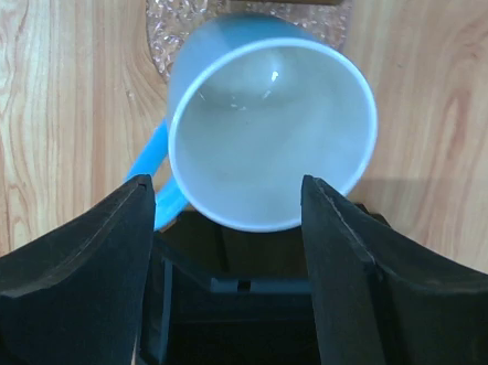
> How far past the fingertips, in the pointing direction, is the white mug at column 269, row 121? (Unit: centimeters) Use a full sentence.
Measured along the approach axis, the fingertips are short of the white mug at column 269, row 121 by 8.1 centimeters.
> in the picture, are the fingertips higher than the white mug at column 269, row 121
No.
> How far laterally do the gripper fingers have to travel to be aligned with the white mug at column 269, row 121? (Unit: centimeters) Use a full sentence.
Compared with the fingertips, the white mug at column 269, row 121 sits off to the side by 2.7 centimeters right.
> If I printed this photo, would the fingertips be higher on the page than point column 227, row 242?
Yes.
